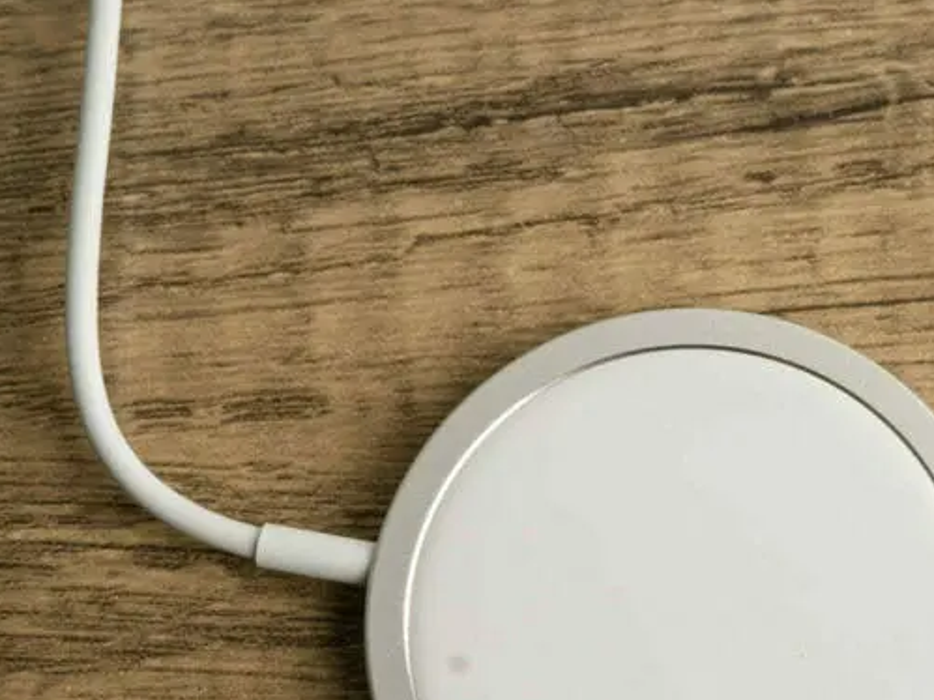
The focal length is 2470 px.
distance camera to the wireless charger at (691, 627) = 21.2 centimeters
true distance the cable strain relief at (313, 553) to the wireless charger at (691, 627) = 3.4 centimeters
